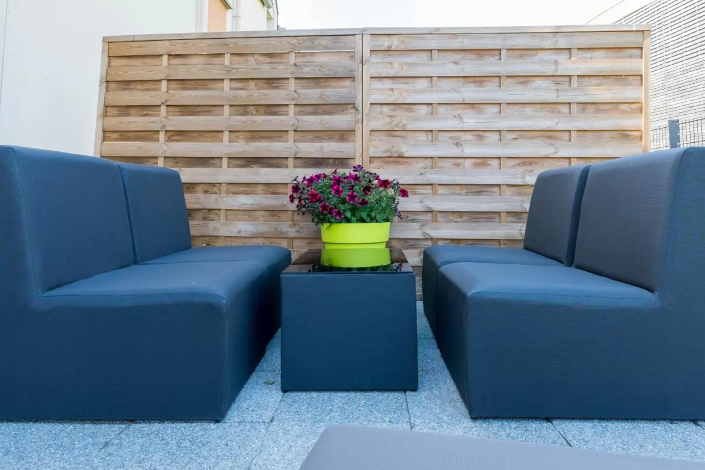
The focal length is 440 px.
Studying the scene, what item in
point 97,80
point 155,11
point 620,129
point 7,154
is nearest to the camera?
point 7,154

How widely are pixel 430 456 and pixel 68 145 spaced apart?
150 inches

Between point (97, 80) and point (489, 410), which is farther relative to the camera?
point (97, 80)

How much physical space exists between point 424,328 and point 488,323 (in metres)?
1.16

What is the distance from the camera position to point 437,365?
6.18ft

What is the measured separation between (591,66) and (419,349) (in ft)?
7.28

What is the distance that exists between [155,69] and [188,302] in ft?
7.75

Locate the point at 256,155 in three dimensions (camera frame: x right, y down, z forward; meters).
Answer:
(-0.66, -0.55, 3.01)

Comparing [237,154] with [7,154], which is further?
[237,154]

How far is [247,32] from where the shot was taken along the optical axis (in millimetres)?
2999

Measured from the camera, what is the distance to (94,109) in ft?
12.4

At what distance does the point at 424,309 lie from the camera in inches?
107

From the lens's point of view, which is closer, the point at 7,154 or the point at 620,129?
the point at 7,154

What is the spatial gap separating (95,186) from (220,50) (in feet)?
5.55

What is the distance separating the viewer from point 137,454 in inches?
46.1

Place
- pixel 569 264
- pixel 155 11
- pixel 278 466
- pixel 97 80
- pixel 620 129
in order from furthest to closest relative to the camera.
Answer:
pixel 155 11
pixel 97 80
pixel 620 129
pixel 569 264
pixel 278 466

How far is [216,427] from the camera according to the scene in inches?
52.3

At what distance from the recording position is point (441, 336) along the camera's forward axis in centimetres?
188

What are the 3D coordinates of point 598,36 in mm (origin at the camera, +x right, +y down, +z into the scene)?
(1610, -1303, 2890)

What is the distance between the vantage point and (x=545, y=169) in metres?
2.90

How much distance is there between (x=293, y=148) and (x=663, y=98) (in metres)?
6.55

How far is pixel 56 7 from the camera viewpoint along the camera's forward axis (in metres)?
3.28

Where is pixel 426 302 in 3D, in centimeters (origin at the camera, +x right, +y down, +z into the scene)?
(45, 41, 263)
